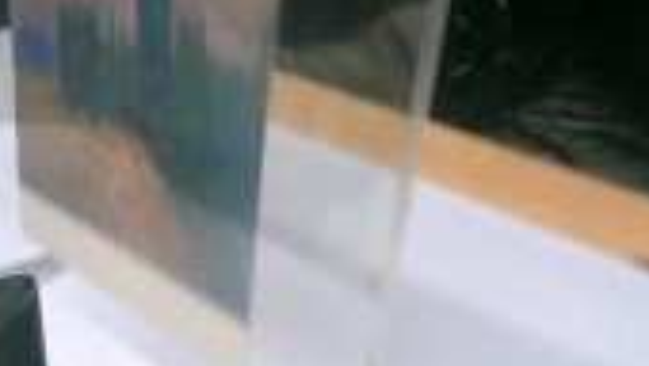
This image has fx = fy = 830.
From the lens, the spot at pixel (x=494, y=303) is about 0.39 metres away.
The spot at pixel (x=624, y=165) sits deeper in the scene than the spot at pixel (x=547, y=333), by 1.51 metres.
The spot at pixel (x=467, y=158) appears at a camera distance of 0.55 metres.
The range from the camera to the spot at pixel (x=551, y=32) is 2.03 metres.
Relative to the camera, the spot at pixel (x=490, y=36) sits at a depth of 1.92 metres.
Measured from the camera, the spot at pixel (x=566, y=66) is 2.02 metres away.
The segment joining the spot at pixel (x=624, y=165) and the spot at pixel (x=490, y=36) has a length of 0.42 metres.
